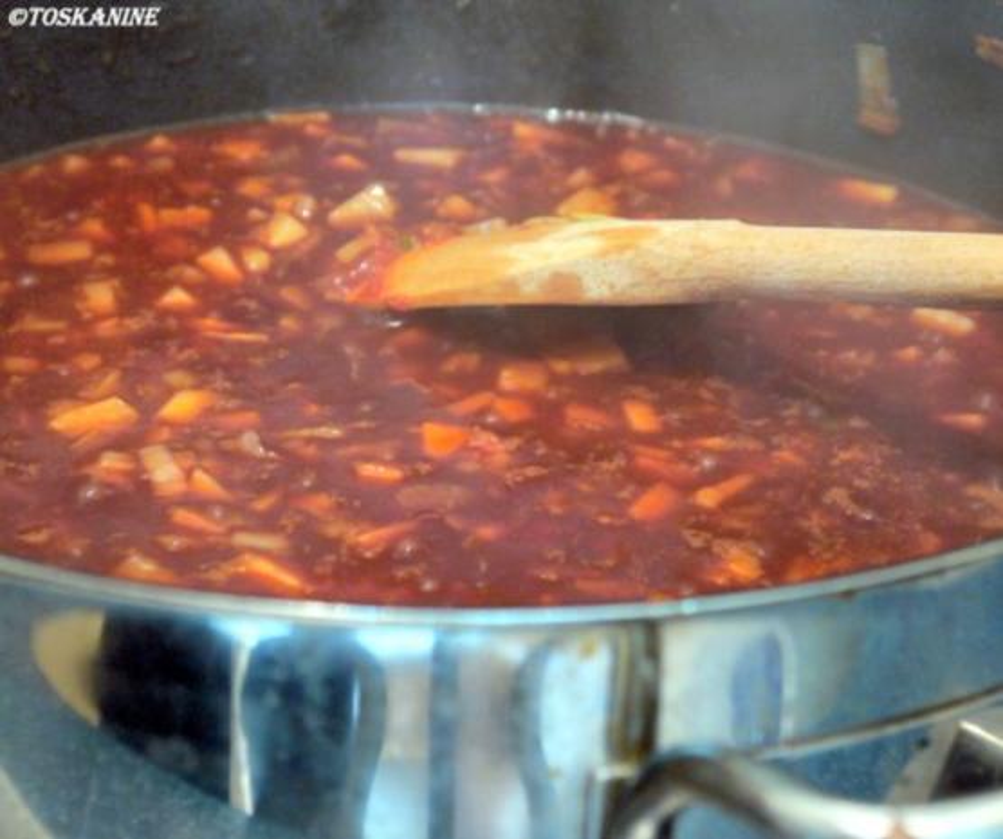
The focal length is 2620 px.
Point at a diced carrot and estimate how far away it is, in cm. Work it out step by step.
Position in the image: (94, 417)
Opposite edges: (49, 426), (138, 412)
Apparent span = √((138 − 49)² + (426 − 412)²) = 90 px
Actual span ≈ 1.8 cm
Depth = focal length × actual span / apparent span = 2620 × 1.8 / 90 = 52.4 cm
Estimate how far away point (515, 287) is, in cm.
54.3
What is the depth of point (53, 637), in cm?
40.7
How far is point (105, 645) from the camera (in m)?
0.404
